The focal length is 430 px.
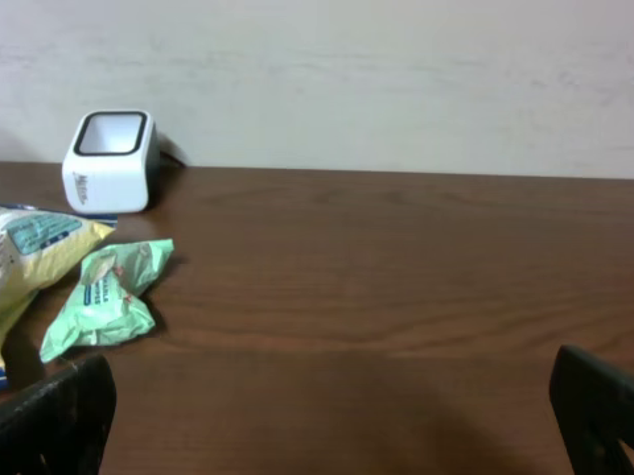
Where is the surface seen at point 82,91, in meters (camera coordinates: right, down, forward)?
(-0.307, -0.191, 0.562)

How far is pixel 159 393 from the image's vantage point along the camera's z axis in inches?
11.25

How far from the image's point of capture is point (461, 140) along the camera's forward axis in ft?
1.923

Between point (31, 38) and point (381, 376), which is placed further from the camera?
point (31, 38)

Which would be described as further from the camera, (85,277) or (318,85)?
(318,85)

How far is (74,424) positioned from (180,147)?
1.851ft

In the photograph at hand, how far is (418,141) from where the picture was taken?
0.588 meters

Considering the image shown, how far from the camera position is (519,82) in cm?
54.5

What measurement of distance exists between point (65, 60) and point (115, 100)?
7.3cm

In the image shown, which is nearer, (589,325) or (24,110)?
(589,325)

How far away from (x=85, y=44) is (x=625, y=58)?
2.220ft

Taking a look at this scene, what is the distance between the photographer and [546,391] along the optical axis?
0.947 ft

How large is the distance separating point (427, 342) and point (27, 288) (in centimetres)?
31.8

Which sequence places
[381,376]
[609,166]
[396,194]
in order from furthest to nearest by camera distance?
[609,166] → [396,194] → [381,376]

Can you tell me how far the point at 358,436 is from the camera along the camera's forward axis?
260 mm

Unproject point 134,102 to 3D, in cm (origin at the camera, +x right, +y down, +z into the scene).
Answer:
(-24.2, -17.9, 56.8)

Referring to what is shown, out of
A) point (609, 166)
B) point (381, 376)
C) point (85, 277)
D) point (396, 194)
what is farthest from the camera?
point (609, 166)

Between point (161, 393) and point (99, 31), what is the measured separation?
459 mm

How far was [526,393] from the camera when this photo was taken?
287 millimetres

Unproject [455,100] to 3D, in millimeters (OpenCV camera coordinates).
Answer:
(182, -180, 558)

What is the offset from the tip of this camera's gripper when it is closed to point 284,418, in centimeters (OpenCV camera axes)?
(-2.2, 8.0, 17.6)

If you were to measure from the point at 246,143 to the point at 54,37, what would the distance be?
0.860 ft

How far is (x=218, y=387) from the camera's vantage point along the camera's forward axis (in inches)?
11.43

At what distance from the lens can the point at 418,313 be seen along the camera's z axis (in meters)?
0.356

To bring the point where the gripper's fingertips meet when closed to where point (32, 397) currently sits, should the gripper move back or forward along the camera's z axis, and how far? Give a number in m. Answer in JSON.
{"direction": "back", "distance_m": 0.021}

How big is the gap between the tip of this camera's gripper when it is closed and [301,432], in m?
0.188

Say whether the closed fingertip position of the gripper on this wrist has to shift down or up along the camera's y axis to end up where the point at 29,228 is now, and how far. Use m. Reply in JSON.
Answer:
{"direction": "up", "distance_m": 0.041}
